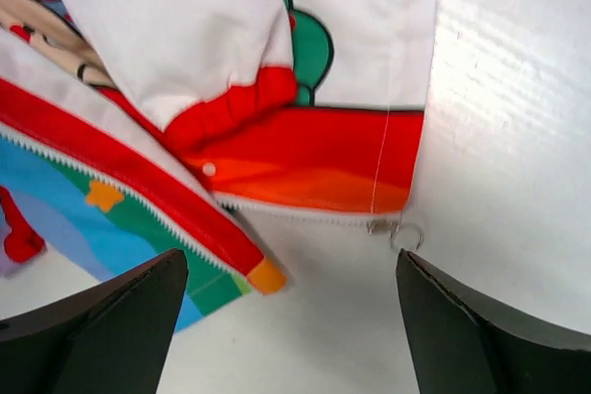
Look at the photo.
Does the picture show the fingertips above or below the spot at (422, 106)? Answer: below
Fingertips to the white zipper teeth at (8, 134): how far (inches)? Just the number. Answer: 7.2
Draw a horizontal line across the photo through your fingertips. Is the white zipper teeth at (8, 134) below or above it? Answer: above
